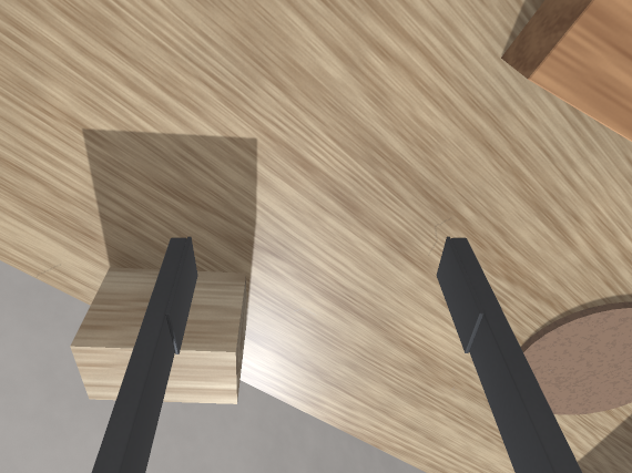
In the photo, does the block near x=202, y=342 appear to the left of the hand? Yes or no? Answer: yes
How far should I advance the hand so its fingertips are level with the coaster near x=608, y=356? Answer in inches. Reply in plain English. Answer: The gripper's remaining advance to be level with the coaster near x=608, y=356 is 1.9 inches.
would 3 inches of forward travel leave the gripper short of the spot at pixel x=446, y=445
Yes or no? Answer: no
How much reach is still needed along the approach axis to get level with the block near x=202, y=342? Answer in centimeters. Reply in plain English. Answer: To be level with the block near x=202, y=342, the gripper must still advance 1.3 centimeters.
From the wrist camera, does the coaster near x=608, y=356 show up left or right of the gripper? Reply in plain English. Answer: Relative to the end effector, the coaster near x=608, y=356 falls on the right.
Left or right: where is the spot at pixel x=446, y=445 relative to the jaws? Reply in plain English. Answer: The side of the gripper that the spot at pixel x=446, y=445 is on is the right.
